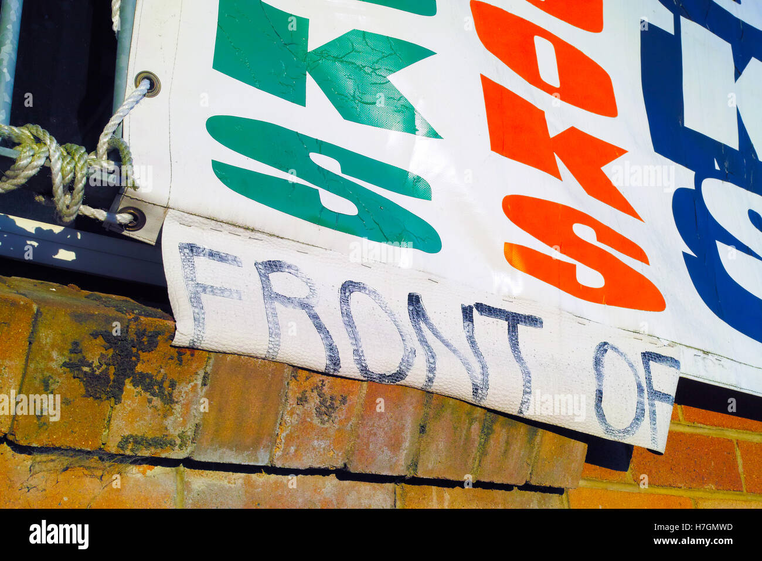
Query: In the real world, how long is the weathered brick at column 282, row 490 (inches)?
Result: 8.3 inches
